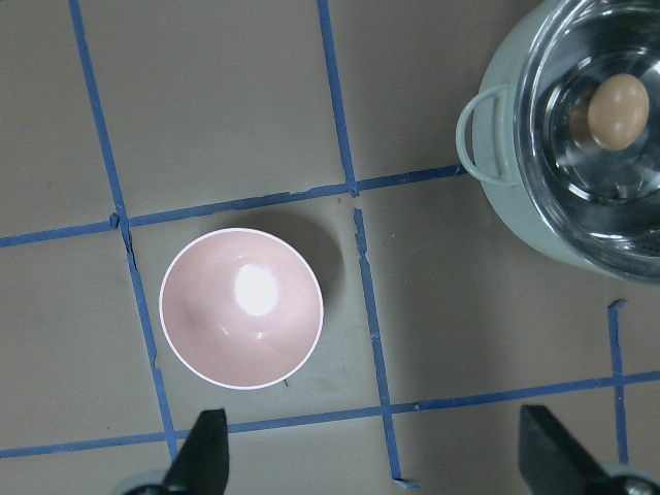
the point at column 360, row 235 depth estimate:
48.1 centimetres
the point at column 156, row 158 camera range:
48.1 centimetres
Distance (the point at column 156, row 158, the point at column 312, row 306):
21.8 centimetres
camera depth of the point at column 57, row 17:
46.6 centimetres
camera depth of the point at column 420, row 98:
45.7 centimetres
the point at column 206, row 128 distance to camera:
47.4 centimetres
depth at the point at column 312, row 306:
45.7 centimetres
